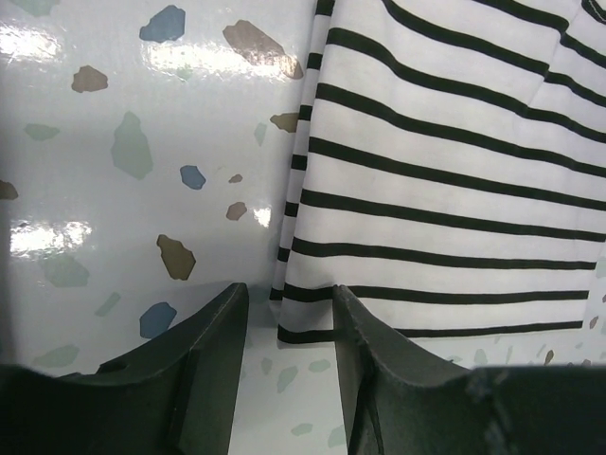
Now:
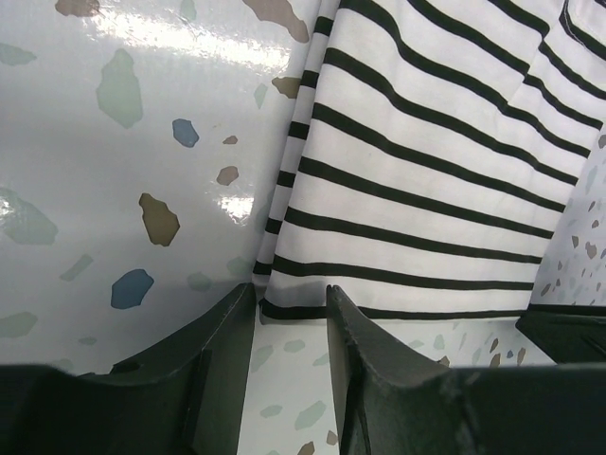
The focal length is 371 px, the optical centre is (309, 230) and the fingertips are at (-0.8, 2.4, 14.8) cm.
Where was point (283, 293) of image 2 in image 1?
[296, 318]
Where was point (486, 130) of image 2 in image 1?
[504, 137]
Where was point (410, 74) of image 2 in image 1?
[411, 93]
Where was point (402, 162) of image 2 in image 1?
[412, 181]
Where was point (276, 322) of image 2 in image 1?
[294, 346]
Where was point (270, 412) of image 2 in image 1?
[301, 430]
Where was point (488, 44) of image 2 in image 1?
[496, 50]
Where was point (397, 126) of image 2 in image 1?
[402, 146]
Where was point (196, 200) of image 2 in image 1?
[208, 236]
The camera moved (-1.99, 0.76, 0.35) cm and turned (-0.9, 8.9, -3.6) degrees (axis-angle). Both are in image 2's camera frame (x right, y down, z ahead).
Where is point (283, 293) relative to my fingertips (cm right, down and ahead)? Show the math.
Same point in image 1: (296, 318)
Lens distortion: small
Corrected for the turn = (296, 318) rotated by (0.9, -8.9, 3.6) degrees = (232, 311)
Shift in x = 232 − 283 = -51 px
Pixels from centre = 232 − 309 = -77 px
Depth = (focal length × move right − pixels from centre × move ahead) / shift = (371 × (-1.99) − (-77) × 0.35) / (-51) = (-738.29 − (-26.95)) / (-51) = -711.34 / (-51) = 13.9 cm
Right of the camera = (x − centre x) × depth / focal length = (283 − 309) × 13.9 / 371 = -1.0 cm
Down from the camera = (y − centre y) × depth / focal length = (293 − 230) × 13.9 / 371 = 2.4 cm
Offset = (right, down, depth) − fingertips = (-1.0, 2.4, 13.9) − (-0.8, 2.4, 14.8) = (-0.2, 0.0, -0.9) cm
Would the fingertips close on that exact spot? yes
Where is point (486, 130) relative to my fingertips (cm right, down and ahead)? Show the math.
Same point in image 1: (504, 137)
Lens distortion: small
Corrected for the turn = (504, 137) rotated by (0.9, -8.9, 3.6) degrees = (441, 147)
Shift in x = 441 − 486 = -45 px
Pixels from centre = 441 − 309 = 132 px
Depth = (focal length × move right − pixels from centre × move ahead) / shift = (371 × (-1.99) − 132 × 0.35) / (-45) = (-738.29 − 46.2) / (-45) = -784.49 / (-45) = 17.4 cm
Right of the camera = (x − centre x) × depth / focal length = (486 − 309) × 17.4 / 371 = 8.3 cm
Down from the camera = (y − centre y) × depth / focal length = (130 − 230) × 17.4 / 371 = -4.7 cm
Offset = (right, down, depth) − fingertips = (8.3, -4.7, 17.4) − (-0.8, 2.4, 14.8) = (9.1, -7.1, 2.6) cm
Would the fingertips close on that exact spot? no
